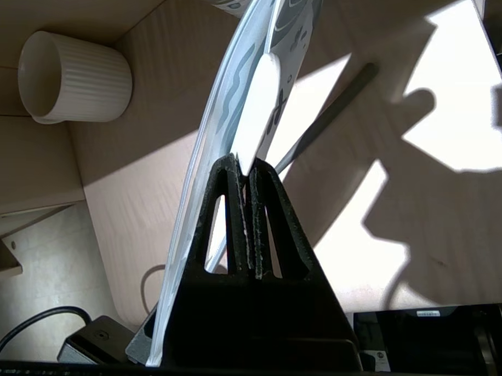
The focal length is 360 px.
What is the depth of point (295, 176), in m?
0.314
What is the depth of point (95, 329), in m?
0.267
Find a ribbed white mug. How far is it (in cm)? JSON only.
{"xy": [75, 85], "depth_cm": 39.1}
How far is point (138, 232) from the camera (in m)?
0.476
